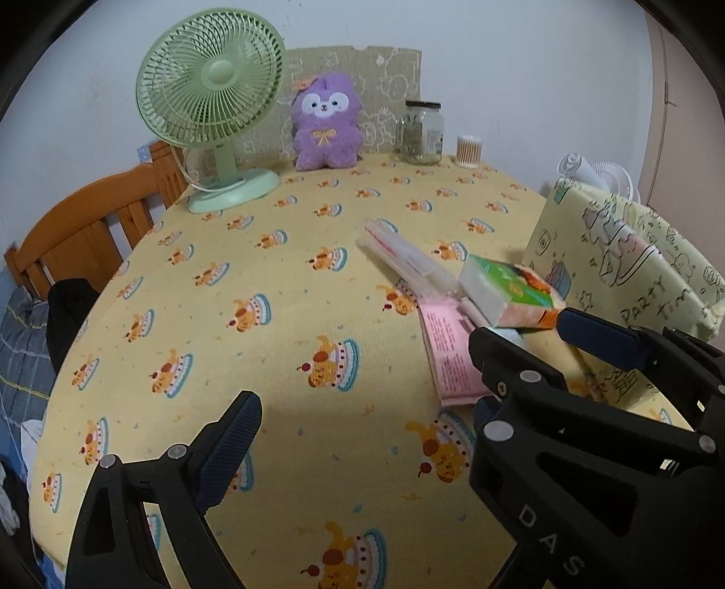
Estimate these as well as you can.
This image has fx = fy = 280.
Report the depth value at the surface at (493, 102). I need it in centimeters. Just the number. 50.9
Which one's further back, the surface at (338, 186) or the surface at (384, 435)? surface at (338, 186)
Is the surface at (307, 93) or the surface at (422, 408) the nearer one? surface at (422, 408)
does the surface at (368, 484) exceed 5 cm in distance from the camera yes
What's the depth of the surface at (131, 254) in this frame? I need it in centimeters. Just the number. 29.9
